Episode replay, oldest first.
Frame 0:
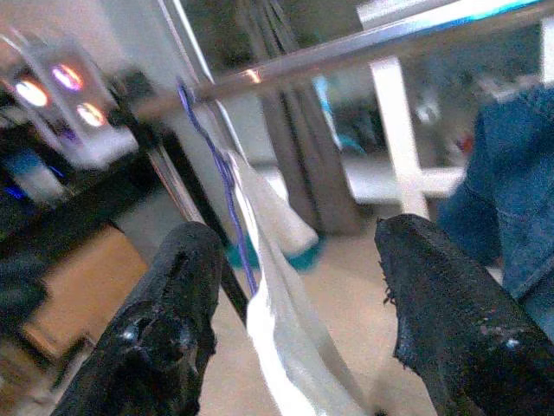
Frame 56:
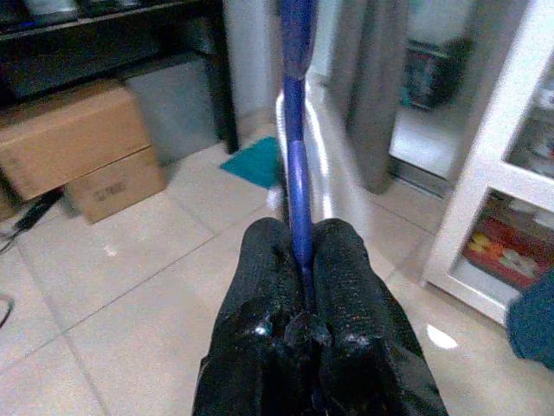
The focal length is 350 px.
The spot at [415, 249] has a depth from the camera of 109.9cm.
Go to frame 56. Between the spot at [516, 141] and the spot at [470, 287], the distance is 37.8cm.
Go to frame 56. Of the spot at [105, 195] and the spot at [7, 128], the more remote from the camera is the spot at [105, 195].
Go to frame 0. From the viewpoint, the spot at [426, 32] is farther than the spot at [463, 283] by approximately 11.3cm.
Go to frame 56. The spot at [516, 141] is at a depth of 70.7cm.
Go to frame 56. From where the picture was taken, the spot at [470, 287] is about 87.9cm away.
